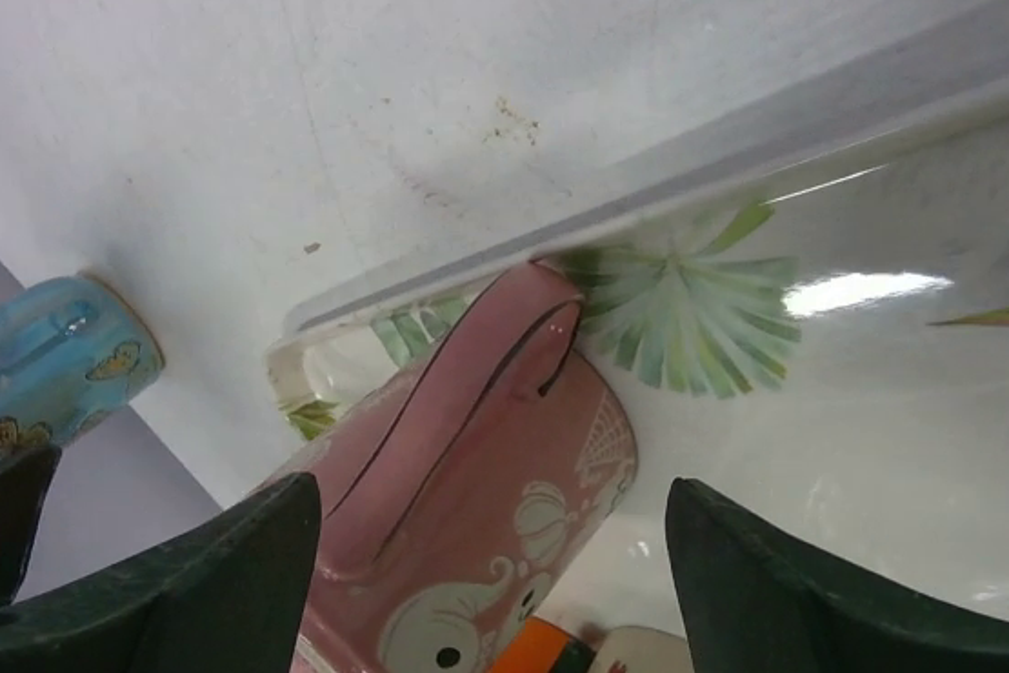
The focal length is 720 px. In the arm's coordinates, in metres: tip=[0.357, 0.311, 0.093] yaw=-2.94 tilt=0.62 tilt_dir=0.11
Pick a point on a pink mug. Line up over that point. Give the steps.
Pink mug: at (477, 470)
Going straight down, the gripper lands at: (665, 291)
Offset right in the image ≈ -0.019 m
Offset up in the image ≈ -0.030 m
Image right, in the arm's axes = (cos(yaw), sin(yaw)) = (cos(-2.94), sin(-2.94)) = (-0.980, -0.200)
Image up, in the arm's axes = (-sin(yaw), cos(yaw)) = (0.200, -0.980)
Move = offset right × image right + offset up × image up = -0.019 × (-0.980, -0.200) + (-0.030) × (0.200, -0.980) = (0.013, 0.033) m
New position = tip + move = (0.357, 0.311) + (0.013, 0.033) = (0.370, 0.344) m
Distance to move = √(0.013² + 0.033²) = 0.035 m
Lined up to begin with (within 0.02 m)? 0.035 ≥ 0.02, so no
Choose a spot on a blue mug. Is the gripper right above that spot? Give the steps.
Blue mug: at (51, 361)
Going straight down, the gripper lands at: (665, 291)
Offset right in the image ≈ -0.333 m
Offset up in the image ≈ -0.167 m
Image right, in the arm's axes = (cos(yaw), sin(yaw)) = (cos(-2.94), sin(-2.94)) = (-0.980, -0.200)
Image up, in the arm's axes = (-sin(yaw), cos(yaw)) = (0.200, -0.980)
Move = offset right × image right + offset up × image up = -0.333 × (-0.980, -0.200) + (-0.167) × (0.200, -0.980) = (0.293, 0.230) m
New position = tip + move = (0.357, 0.311) + (0.293, 0.230) = (0.650, 0.541) m
Distance to move = √(0.293² + 0.230²) = 0.372 m
Lined up (within 0.02 m)? 0.372 ≥ 0.02, so no
